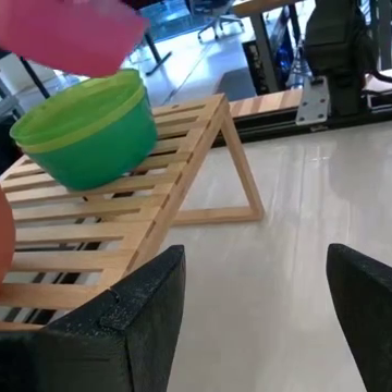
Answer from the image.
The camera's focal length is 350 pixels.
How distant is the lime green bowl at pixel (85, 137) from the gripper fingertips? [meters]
0.212 metres
